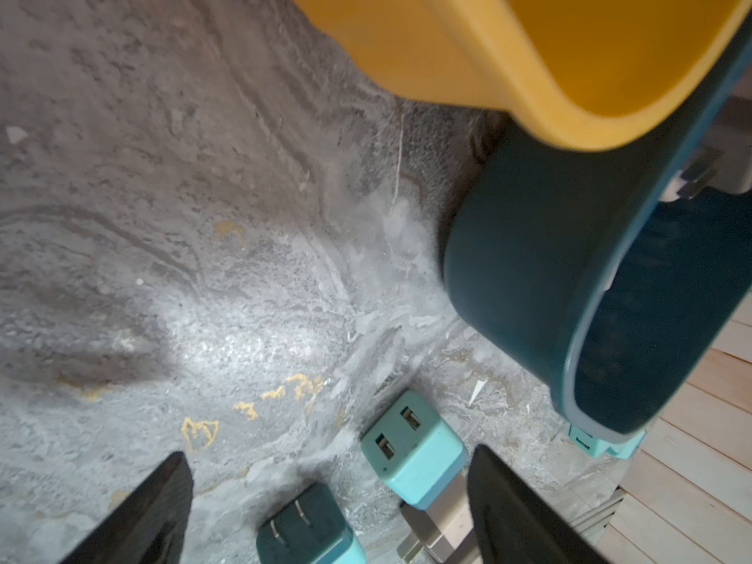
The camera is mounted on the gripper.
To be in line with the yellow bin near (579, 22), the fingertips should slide 7cm to the right.
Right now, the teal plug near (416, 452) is 8cm from the gripper tips.
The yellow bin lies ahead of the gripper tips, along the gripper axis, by 5cm.
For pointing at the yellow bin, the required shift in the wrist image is up.
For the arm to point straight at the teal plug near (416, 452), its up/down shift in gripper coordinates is 5cm down.
